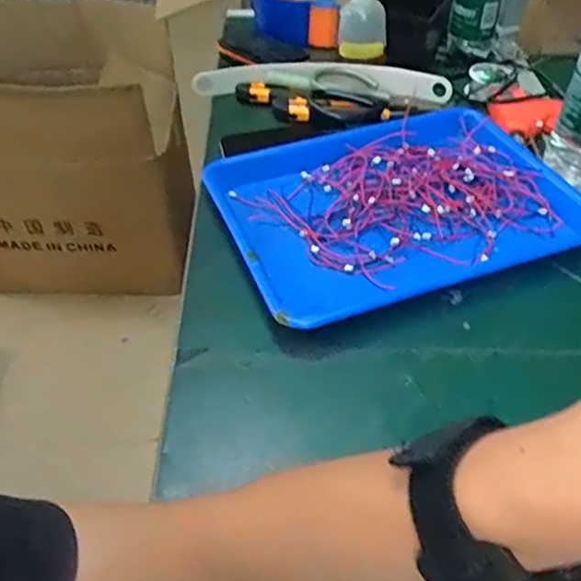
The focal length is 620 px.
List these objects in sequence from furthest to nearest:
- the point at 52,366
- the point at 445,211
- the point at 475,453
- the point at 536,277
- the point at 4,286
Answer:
the point at 4,286 → the point at 52,366 → the point at 445,211 → the point at 536,277 → the point at 475,453

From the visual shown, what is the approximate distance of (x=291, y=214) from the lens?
607mm

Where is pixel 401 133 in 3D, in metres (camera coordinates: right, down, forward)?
(0.124, -0.174, 0.681)

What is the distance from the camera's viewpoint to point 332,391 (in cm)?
50.1

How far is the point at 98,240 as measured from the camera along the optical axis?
1429 millimetres

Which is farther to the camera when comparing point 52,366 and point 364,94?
point 52,366

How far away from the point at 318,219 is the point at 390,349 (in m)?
0.165

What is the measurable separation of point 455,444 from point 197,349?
313 millimetres

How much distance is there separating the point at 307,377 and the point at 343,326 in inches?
2.03

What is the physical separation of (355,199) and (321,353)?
19.0cm

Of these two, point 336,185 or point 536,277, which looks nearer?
point 536,277

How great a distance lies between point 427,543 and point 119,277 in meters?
1.415

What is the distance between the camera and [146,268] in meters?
1.513

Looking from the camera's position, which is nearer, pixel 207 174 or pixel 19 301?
pixel 207 174

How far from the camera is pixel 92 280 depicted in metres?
1.550

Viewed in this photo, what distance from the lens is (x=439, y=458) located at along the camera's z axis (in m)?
0.213

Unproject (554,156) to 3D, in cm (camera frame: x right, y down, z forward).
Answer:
(29.1, -14.8, 66.8)

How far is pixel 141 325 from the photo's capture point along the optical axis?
1.506m

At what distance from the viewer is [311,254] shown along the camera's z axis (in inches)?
22.02

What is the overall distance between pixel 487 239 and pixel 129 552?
42.8 cm

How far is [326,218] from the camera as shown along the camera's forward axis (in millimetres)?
597

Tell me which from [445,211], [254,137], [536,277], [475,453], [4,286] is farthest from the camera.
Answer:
[4,286]

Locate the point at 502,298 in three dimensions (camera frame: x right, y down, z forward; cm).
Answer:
(18.4, 0.7, 52.9)
